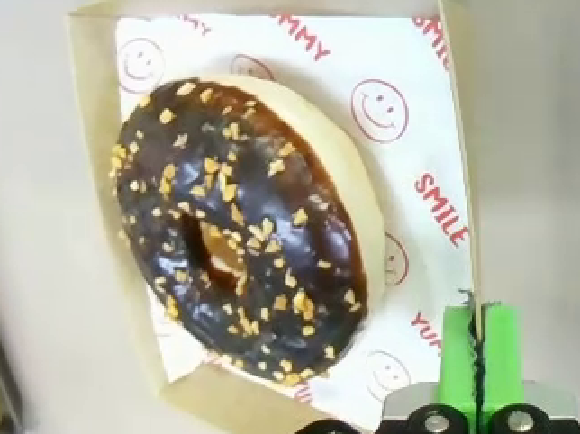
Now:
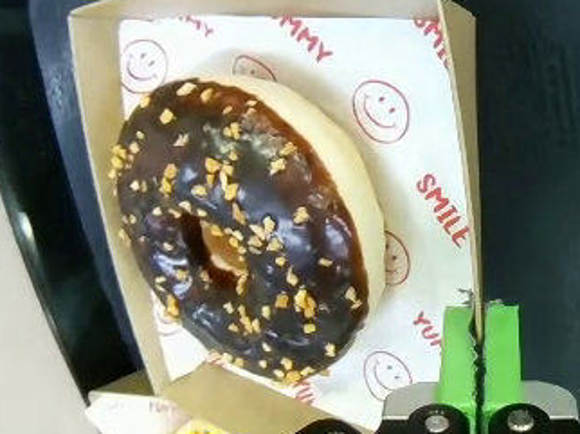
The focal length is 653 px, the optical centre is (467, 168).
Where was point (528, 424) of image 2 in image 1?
on the gripper
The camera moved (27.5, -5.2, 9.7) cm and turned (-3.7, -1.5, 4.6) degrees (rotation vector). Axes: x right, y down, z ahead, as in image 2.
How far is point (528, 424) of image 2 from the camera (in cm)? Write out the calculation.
Same point in image 1: it moves with the camera, so can't triangulate
Estimated depth ≈ 11.0 cm
